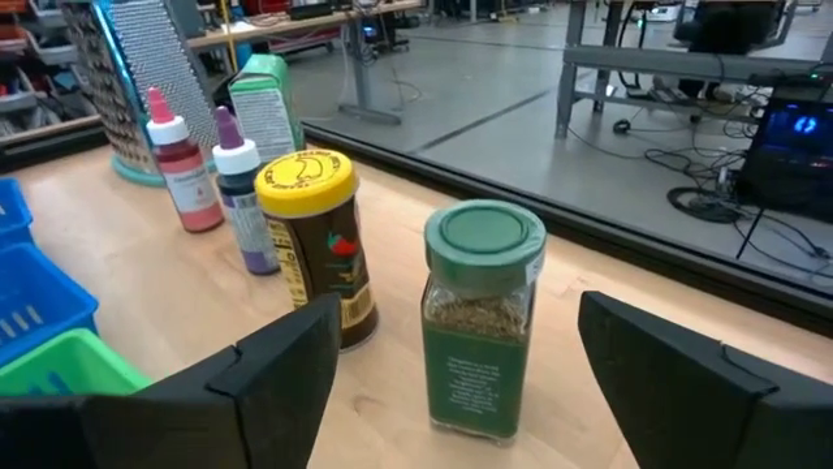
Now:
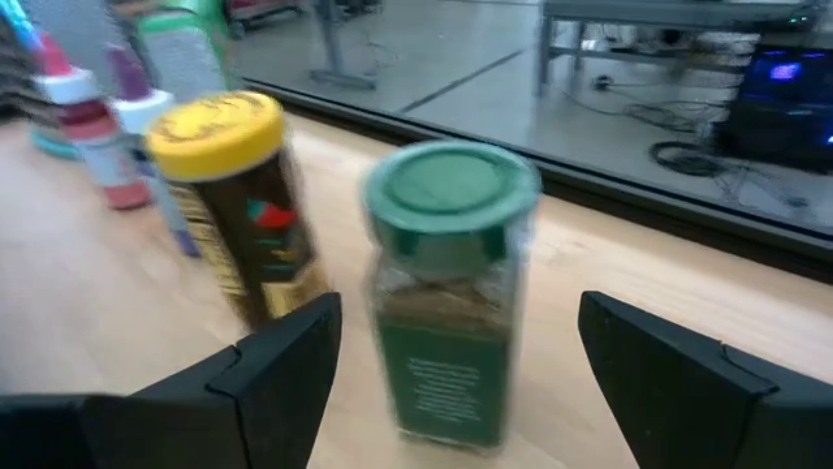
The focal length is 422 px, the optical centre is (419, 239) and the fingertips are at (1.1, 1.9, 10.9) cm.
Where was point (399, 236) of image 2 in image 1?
[448, 266]
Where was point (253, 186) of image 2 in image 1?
[330, 223]
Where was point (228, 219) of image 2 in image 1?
[306, 246]
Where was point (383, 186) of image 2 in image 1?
[439, 230]
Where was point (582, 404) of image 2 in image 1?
[579, 410]
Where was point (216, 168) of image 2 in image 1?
[307, 209]
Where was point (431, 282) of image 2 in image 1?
[469, 300]
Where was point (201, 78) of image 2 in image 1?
[273, 127]
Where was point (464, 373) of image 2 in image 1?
[488, 371]
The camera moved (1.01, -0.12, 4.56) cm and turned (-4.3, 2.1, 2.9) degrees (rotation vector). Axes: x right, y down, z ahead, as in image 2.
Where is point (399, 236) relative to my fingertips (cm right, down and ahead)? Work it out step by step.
In image 1: (448, 266)
Lens distortion: small
Without the rotation = (448, 266) rotated by (4.3, -2.1, -2.9) degrees = (433, 233)
Shift in x = 433 - 399 = 34 px
Pixels from centre = 433 - 419 = 14 px
Depth = (focal length * move right - pixels from centre * move ahead) / shift = (422 * 1.01 - 14 * 4.56) / 34 = (426.22 - 63.84) / 34 = 362.38 / 34 = 10.7 cm
Right of the camera = (x - centre x) * depth / focal length = (399 - 419) * 10.7 / 422 = -0.5 cm
Down from the camera = (y - centre y) * depth / focal length = (236 - 239) * 10.7 / 422 = -0.1 cm
From the fingertips = (right, down, depth) - fingertips = (-0.5, -0.1, 10.7) - (1.1, 1.9, 10.9) = (-1.6, -2.0, -0.2) cm
Would closing now pinch that exact spot? no
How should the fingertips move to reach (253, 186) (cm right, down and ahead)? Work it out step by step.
In image 1: (330, 223)
Lens distortion: small
Without the rotation = (330, 223) rotated by (4.3, -2.1, -2.9) degrees = (312, 196)
Shift in x = 312 - 253 = 59 px
Pixels from centre = 312 - 419 = -107 px
Depth = (focal length * move right - pixels from centre * move ahead) / shift = (422 * 1.01 - (-107) * 4.56) / 59 = (426.22 - (-487.92)) / 59 = 914.14 / 59 = 15.5 cm
Right of the camera = (x - centre x) * depth / focal length = (253 - 419) * 15.5 / 422 = -6.1 cm
Down from the camera = (y - centre y) * depth / focal length = (186 - 239) * 15.5 / 422 = -1.9 cm
From the fingertips = (right, down, depth) - fingertips = (-6.1, -1.9, 15.5) - (1.1, 1.9, 10.9) = (-7.2, -3.8, 4.6) cm
Would closing now pinch that exact spot? no
